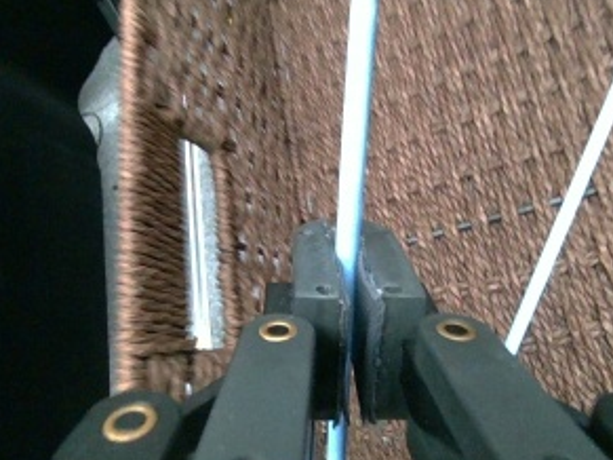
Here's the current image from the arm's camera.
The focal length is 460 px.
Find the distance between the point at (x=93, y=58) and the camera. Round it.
137 cm
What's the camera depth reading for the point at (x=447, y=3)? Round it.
24 cm
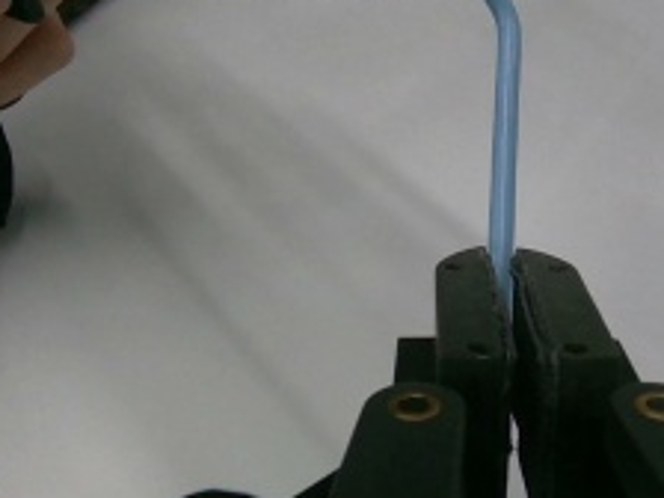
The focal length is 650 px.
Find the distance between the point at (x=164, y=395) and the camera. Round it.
20 cm
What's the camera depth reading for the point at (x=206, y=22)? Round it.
27 cm
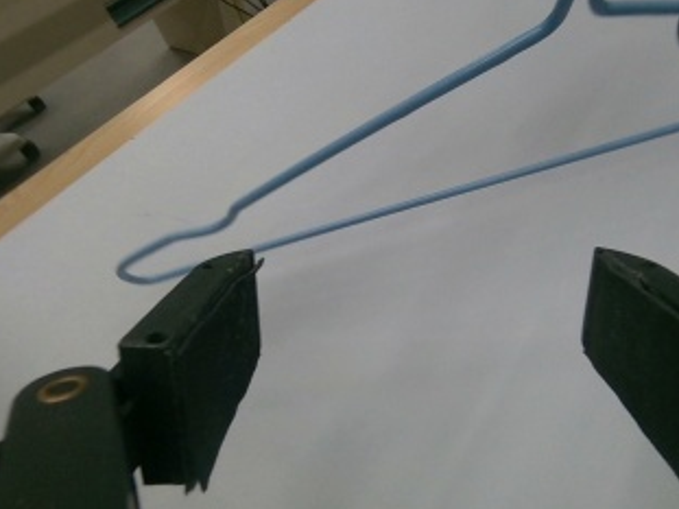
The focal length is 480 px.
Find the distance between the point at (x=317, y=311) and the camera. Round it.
26 cm
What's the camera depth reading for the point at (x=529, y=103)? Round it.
31 cm
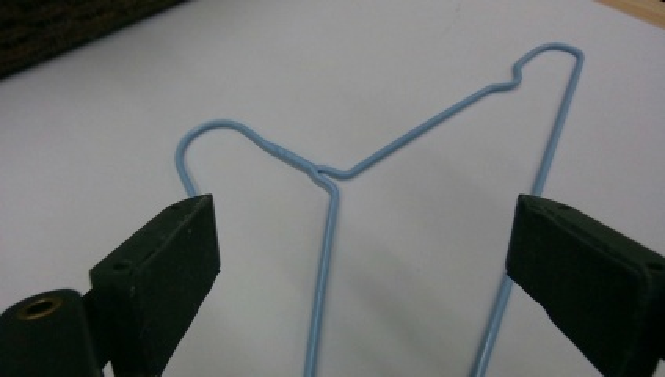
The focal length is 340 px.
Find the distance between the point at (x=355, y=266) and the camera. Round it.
17 cm
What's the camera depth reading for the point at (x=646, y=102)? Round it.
23 cm
